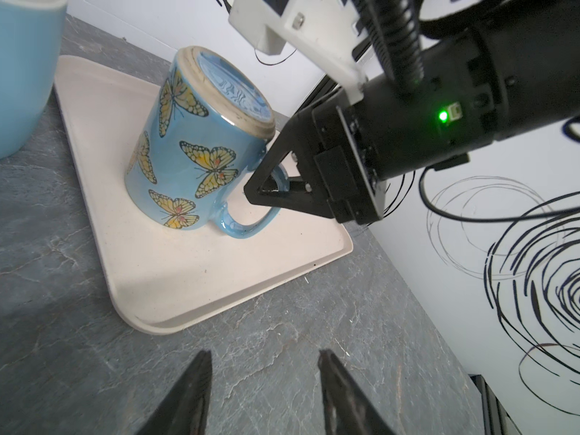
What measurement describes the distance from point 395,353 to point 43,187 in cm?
43.0

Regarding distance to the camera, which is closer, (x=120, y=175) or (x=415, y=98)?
(x=415, y=98)

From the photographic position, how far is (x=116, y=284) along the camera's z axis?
0.15 metres

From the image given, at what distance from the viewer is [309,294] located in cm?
29.7

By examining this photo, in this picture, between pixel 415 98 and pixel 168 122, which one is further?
pixel 168 122

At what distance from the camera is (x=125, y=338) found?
141 mm

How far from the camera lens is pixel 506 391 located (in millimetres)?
527

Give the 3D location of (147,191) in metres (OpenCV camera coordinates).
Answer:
(-0.112, -0.019, 0.182)

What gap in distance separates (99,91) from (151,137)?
138mm

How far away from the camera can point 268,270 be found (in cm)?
26.5

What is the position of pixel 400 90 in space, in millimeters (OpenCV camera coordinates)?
(53, -57, 125)

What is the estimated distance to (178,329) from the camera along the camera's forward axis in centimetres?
15.2

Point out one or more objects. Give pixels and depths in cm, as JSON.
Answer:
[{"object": "beige tray", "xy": [222, 282], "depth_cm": 21.3}, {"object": "desk", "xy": [14, 301], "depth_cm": 11.5}, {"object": "butterfly mug", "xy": [184, 150], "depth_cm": 15.8}]

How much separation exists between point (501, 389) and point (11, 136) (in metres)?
0.81

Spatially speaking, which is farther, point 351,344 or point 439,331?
point 439,331

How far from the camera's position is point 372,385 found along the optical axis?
0.934ft

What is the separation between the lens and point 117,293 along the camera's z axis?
14.8 centimetres

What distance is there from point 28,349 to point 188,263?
0.340 ft
